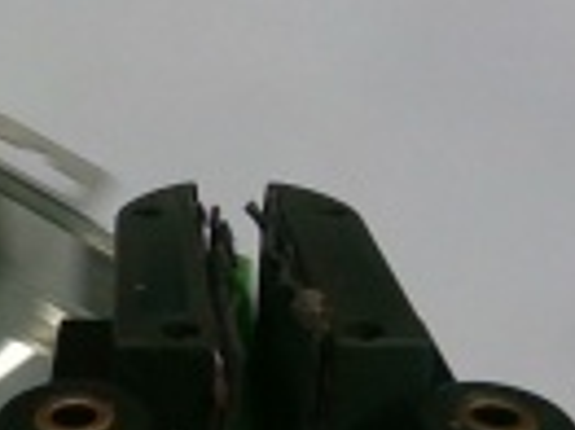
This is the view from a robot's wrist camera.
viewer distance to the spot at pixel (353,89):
0.32 m
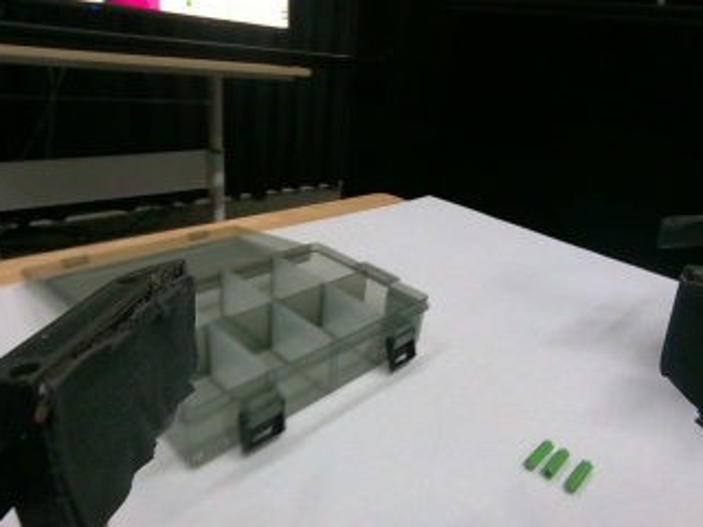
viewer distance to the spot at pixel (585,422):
0.30 m
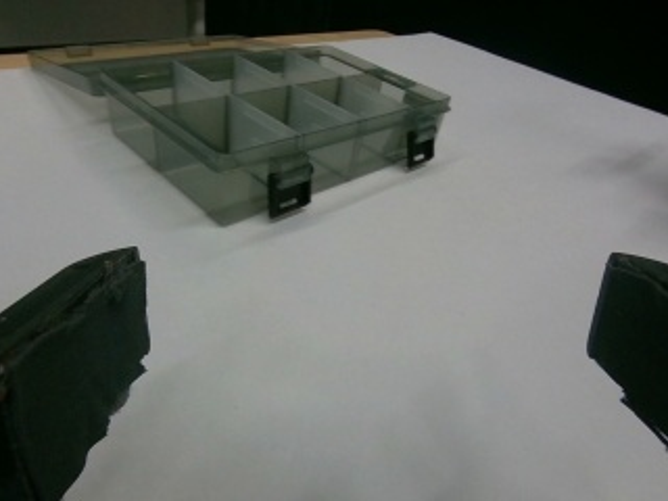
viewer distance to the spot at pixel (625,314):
0.08 m
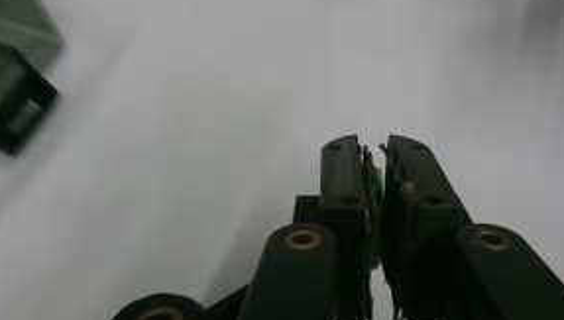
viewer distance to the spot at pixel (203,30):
0.18 m
